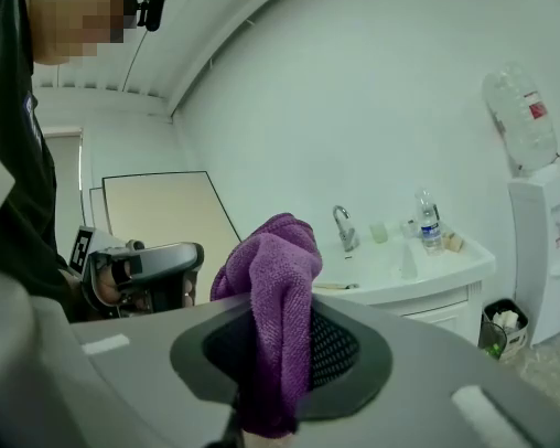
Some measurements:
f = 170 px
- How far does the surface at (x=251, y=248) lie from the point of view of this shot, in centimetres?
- 10.2 cm
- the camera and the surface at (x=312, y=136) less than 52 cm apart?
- no
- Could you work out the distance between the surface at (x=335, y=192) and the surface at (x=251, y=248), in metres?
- 0.898 m
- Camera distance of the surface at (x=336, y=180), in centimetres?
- 89.1 cm
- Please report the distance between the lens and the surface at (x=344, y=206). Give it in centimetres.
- 90.1 cm
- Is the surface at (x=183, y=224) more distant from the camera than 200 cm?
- no
